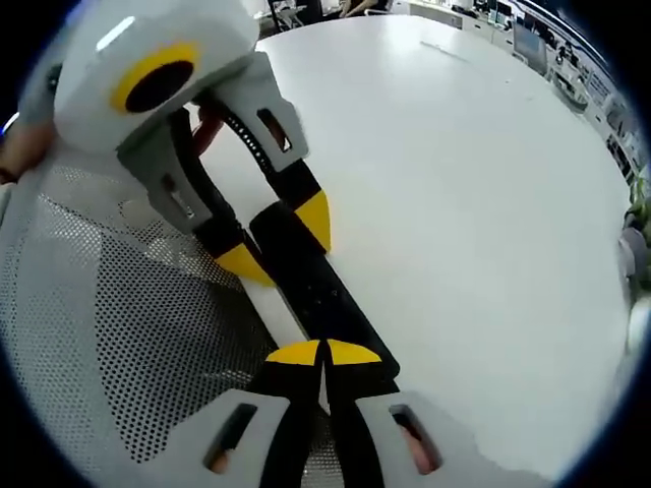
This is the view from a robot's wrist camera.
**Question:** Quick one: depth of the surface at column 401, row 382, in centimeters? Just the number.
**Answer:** 11.8

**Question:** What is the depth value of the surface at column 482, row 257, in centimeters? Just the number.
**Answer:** 13.8

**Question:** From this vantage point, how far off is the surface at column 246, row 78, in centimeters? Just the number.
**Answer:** 7.3

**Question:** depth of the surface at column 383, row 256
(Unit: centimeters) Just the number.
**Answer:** 15.3

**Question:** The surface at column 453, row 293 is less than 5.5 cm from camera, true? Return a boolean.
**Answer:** false

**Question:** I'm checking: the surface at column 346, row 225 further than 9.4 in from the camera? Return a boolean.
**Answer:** false

